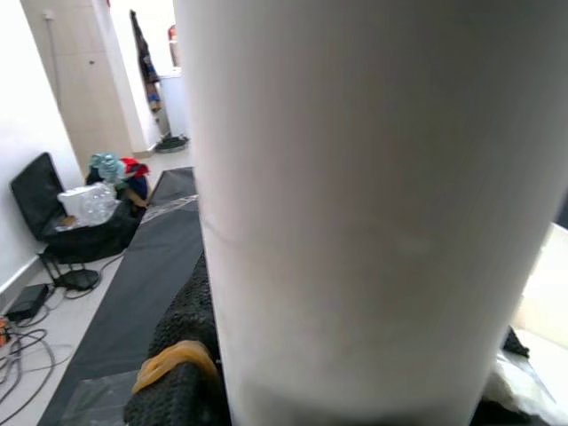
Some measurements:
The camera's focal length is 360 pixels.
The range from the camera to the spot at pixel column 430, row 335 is 6 cm.
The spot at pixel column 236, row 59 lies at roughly 5 cm from the camera.
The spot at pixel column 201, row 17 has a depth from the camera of 5 cm.
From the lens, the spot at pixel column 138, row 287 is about 43 cm away.
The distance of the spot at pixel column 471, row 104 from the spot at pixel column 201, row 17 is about 4 cm.
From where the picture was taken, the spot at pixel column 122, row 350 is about 34 cm away.
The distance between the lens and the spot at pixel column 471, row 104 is 5 cm.
